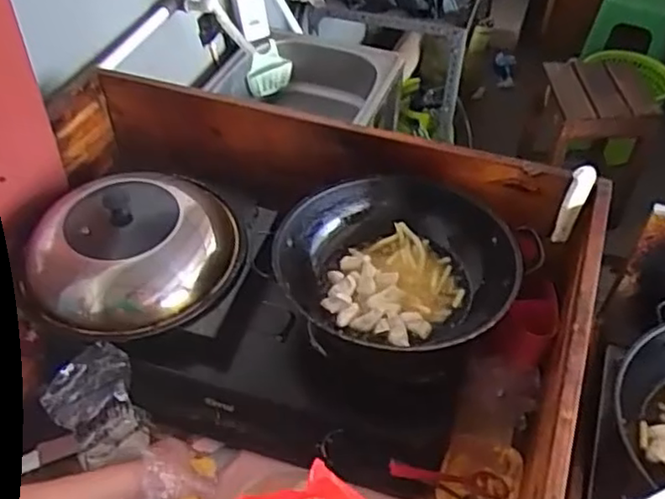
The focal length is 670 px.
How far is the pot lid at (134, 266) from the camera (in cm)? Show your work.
Edge pixels: (23, 254), (246, 253)
True size: about 31.9 cm
Apparent size = sqrt((246 - 23)^2 + (254 - 253)^2) = 223 px
Distance = focal length * true size / apparent size = 670 * 31.9 / 223 = 95.8 cm
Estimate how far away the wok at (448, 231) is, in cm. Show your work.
Edge pixels: (272, 267), (524, 267)
True size: about 34.5 cm
Apparent size = 524 - 272 = 252 px
Distance = focal length * true size / apparent size = 670 * 34.5 / 252 = 91.7 cm
